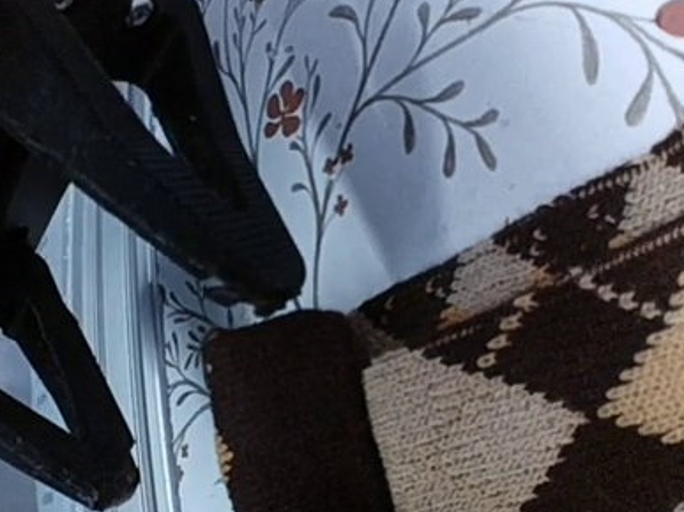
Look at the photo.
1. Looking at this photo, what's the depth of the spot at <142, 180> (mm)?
Roughly 82 mm.
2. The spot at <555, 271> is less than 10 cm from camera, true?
yes
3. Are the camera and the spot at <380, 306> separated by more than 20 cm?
no
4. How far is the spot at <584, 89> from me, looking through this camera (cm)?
Estimated at 9 cm.
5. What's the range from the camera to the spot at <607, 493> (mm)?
66 mm or so.
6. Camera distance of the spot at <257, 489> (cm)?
That's 9 cm.
